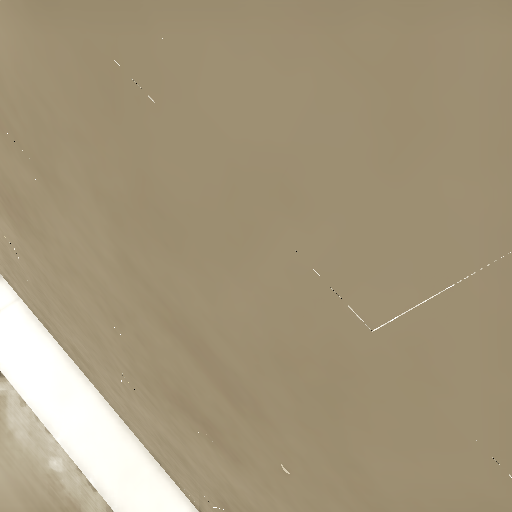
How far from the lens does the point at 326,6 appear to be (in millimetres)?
184

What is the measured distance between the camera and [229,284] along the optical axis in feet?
1.298

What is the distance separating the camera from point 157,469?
5.542ft

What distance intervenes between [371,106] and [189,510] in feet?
5.768

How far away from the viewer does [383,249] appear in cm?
24.0

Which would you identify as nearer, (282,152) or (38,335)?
(282,152)

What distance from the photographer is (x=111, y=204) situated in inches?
19.19

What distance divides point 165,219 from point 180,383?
0.391 metres

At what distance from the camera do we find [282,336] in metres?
0.381

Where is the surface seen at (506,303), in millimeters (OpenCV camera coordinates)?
(105, 20, 205)

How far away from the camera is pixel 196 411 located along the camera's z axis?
0.765 m

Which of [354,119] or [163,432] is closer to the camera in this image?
[354,119]

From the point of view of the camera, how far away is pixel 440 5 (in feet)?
0.509

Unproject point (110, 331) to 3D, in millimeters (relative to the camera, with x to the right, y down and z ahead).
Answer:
(-267, 138, 894)

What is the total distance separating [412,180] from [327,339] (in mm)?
158

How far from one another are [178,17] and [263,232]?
5.17 inches

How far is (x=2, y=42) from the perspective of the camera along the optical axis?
0.444 meters

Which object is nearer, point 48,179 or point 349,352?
point 349,352

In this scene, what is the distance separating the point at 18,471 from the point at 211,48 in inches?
12.80

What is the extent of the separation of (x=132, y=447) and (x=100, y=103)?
5.150 ft

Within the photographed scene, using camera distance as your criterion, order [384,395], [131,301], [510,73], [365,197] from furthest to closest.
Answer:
1. [131,301]
2. [384,395]
3. [365,197]
4. [510,73]

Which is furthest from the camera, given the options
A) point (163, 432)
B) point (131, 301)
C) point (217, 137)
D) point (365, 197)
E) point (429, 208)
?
point (163, 432)

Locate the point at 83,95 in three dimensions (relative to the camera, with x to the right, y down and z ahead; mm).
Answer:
(-136, -127, 385)
